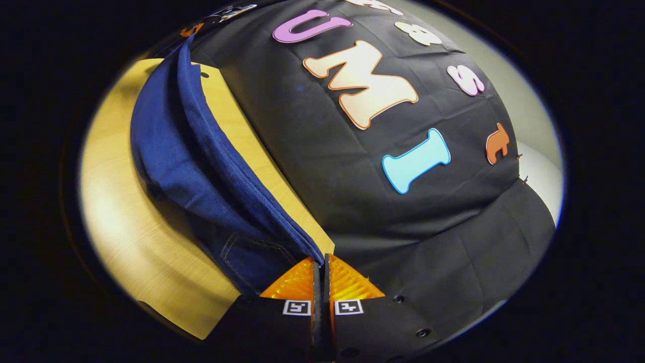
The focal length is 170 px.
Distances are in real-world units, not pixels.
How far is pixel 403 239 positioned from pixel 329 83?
0.82m

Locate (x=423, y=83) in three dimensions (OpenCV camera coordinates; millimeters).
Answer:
(383, -443, 406)

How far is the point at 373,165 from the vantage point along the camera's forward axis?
0.53 meters

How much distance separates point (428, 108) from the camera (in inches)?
17.37

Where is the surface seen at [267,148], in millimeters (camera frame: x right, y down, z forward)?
(-220, -168, 601)

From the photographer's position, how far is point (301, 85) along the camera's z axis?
0.47 metres

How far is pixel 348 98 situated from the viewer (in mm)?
462

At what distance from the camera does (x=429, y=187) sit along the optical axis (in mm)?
542

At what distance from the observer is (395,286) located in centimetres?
57.5

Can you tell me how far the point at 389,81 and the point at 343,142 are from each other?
0.32 m

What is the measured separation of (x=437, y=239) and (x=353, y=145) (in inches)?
26.16

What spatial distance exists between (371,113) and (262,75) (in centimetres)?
46.5

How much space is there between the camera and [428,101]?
0.43 metres

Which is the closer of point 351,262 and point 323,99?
point 323,99

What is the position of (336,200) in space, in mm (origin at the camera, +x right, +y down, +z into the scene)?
(53, 65, 616)

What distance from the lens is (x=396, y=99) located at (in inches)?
17.48

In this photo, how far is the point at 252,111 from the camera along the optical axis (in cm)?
56.2

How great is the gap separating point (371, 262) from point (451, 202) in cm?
52.4

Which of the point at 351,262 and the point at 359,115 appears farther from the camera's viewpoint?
the point at 351,262

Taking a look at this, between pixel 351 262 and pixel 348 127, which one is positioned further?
pixel 351 262

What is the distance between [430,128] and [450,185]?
28.7cm
